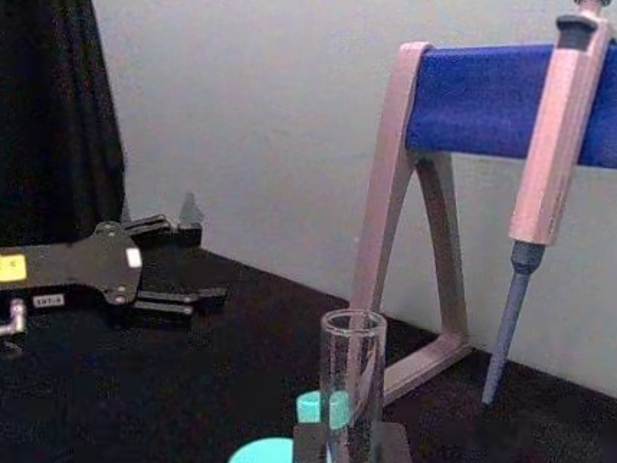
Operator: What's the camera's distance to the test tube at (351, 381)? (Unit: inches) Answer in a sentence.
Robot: The depth of the test tube at (351, 381) is 5.3 inches.
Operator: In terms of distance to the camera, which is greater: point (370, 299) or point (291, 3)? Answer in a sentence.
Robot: Of point (370, 299) and point (291, 3), the camera is farther from point (291, 3).
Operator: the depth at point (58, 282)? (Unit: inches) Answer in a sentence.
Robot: Seen from the camera, point (58, 282) lies at a depth of 14.1 inches.
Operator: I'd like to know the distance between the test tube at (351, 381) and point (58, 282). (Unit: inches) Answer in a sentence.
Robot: From the test tube at (351, 381) to point (58, 282) it is 11.0 inches.
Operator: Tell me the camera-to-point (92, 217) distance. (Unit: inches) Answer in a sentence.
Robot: Along the camera's viewing axis, point (92, 217) is 38.7 inches out.
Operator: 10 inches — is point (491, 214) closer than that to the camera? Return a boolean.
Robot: false
